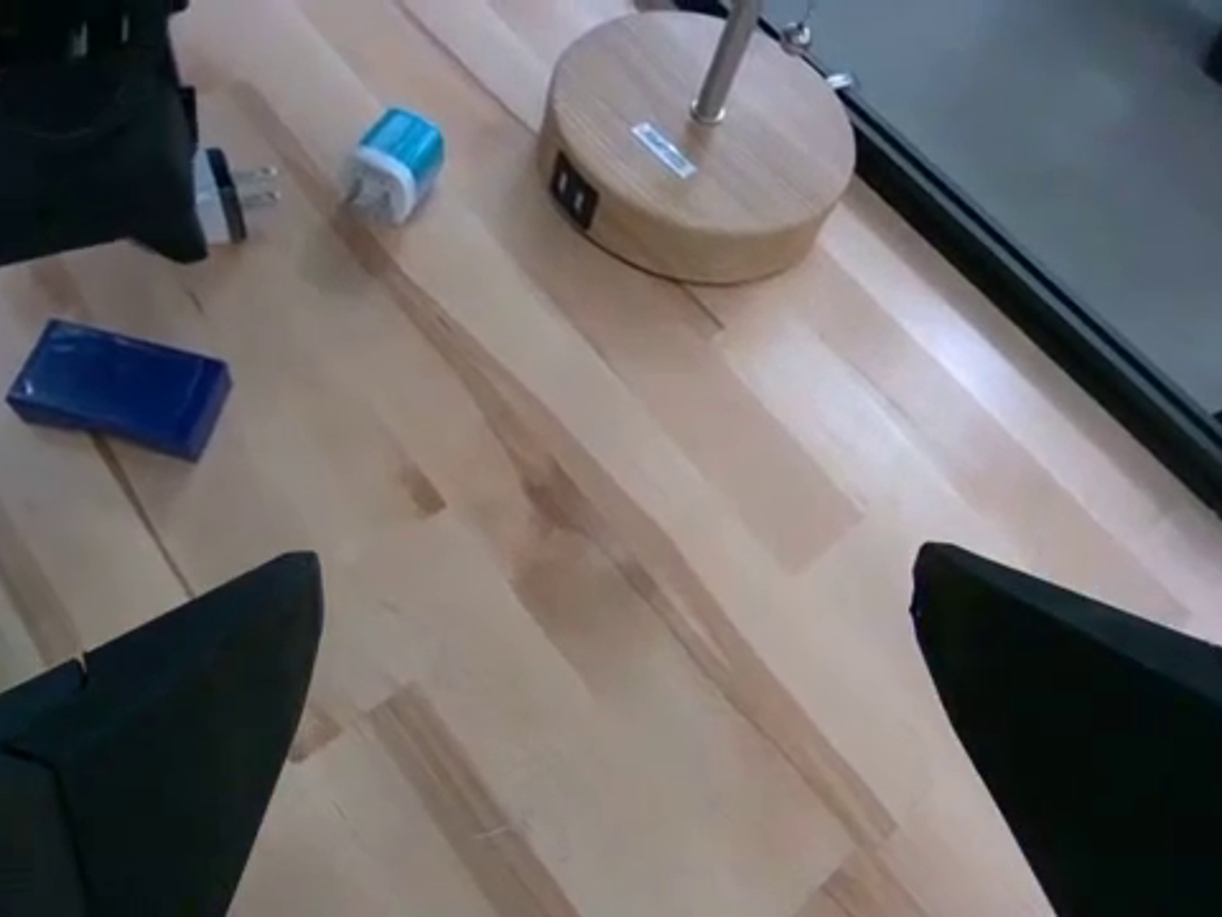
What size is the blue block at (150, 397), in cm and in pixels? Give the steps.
Physical span ≈ 6.5 cm
Edge pixels: (23, 365), (221, 415)
Span in the image = sqrt((221 - 23)^2 + (415 - 365)^2) = 204 px
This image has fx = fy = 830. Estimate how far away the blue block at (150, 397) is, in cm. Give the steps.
Distance from the camera = focal length * physical span / span in the image = 830 * 6.5 / 204 = 26.4 cm
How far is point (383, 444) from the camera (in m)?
0.303
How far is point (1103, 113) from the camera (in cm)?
206.1
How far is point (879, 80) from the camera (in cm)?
196.6
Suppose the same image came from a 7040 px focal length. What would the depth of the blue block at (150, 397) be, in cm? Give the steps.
Distance from the camera = focal length * physical span / span in the image = 7040 * 6.5 / 204 = 224.3 cm
